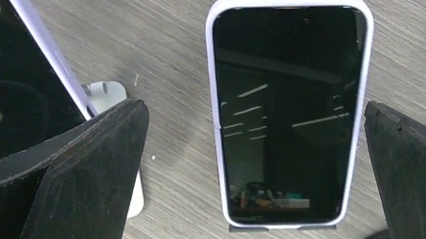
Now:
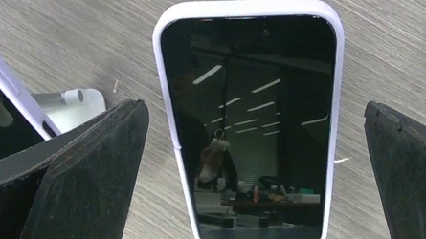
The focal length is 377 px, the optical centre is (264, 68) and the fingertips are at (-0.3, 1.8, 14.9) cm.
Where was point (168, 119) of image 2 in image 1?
[213, 102]
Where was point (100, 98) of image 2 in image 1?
[122, 91]
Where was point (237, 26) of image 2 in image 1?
[282, 16]
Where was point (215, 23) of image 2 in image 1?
[263, 12]
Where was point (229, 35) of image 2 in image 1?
[273, 25]
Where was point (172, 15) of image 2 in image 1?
[225, 5]
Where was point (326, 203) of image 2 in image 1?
[348, 180]
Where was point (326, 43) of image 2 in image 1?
[358, 32]
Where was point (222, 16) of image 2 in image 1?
[270, 6]
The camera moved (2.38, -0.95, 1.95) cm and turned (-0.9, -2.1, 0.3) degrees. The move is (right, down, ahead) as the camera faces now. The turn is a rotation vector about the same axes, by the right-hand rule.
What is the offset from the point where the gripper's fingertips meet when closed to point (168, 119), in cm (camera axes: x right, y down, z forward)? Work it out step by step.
Same point in image 1: (213, 102)
Lens distortion: small
Corrected for the turn = (213, 102) rotated by (0.9, 2.1, -0.3) degrees = (227, 96)
Disparity in x = 227 - 168 = 59 px
Pixels from centre = 227 - 264 = -37 px
Depth = (focal length · move right - pixels from centre · move ahead) / disparity = (377 · 2.38 - (-37) · 1.95) / 59 = (897.26 - (-72.15)) / 59 = 969.41 / 59 = 16.4 cm
Right of the camera = (x - centre x) · depth / focal length = (168 - 264) · 16.4 / 377 = -4.2 cm
Down from the camera = (y - centre y) · depth / focal length = (119 - 68) · 16.4 / 377 = 2.2 cm
Offset = (right, down, depth) - fingertips = (-4.2, 2.2, 16.4) - (-0.3, 1.8, 14.9) = (-3.9, 0.4, 1.5) cm
Is that point where the fingertips would close? maybe
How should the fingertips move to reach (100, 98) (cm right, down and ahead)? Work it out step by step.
Same point in image 1: (122, 91)
Lens distortion: small
Corrected for the turn = (122, 91) rotated by (0.9, 2.1, -0.3) degrees = (138, 85)
Disparity in x = 138 - 100 = 38 px
Pixels from centre = 138 - 264 = -126 px
Depth = (focal length · move right - pixels from centre · move ahead) / disparity = (377 · 2.38 - (-126) · 1.95) / 38 = (897.26 - (-245.7)) / 38 = 1142.96 / 38 = 30.1 cm
Right of the camera = (x - centre x) · depth / focal length = (100 - 264) · 30.1 / 377 = -13.1 cm
Down from the camera = (y - centre y) · depth / focal length = (98 - 68) · 30.1 / 377 = 2.4 cm
Offset = (right, down, depth) - fingertips = (-13.1, 2.4, 30.1) - (-0.3, 1.8, 14.9) = (-12.8, 0.6, 15.2) cm
Is that point where the fingertips would close? no
